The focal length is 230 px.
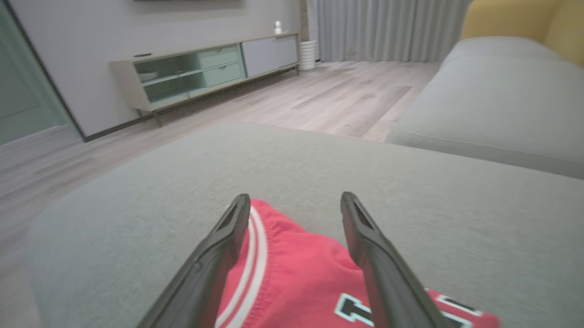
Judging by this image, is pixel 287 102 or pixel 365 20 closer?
pixel 287 102

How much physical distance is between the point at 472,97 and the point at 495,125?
17.1 centimetres

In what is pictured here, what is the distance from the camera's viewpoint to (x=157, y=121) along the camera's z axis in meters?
1.815

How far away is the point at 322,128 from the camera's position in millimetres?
1440

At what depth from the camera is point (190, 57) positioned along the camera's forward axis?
1.869m

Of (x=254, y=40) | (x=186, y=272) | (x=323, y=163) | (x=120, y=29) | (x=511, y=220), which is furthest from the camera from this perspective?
(x=254, y=40)

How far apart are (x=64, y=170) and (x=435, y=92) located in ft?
6.630

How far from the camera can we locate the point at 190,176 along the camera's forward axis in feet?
1.168

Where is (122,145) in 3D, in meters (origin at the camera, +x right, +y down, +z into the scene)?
(-1.224, -0.265, 1.596)

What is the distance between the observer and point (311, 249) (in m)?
0.172

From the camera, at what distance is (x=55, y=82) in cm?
148.3

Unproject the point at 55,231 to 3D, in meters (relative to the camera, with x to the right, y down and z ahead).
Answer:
(-0.349, 0.072, 0.315)

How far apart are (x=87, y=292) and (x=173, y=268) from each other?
98mm

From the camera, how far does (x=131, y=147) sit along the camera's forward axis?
5.040ft

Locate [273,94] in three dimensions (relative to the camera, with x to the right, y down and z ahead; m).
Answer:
(-0.188, -0.886, 2.277)

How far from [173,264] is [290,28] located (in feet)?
11.535

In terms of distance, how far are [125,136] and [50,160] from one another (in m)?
0.499

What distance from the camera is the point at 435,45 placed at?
2873 mm

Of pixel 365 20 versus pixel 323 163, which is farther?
pixel 365 20

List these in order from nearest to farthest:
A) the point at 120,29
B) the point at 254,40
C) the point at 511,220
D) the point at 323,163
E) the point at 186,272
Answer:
the point at 186,272, the point at 511,220, the point at 323,163, the point at 120,29, the point at 254,40

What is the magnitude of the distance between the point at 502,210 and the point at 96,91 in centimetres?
237.2

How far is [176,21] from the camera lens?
1953 millimetres

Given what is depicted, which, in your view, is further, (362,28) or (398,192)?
(362,28)
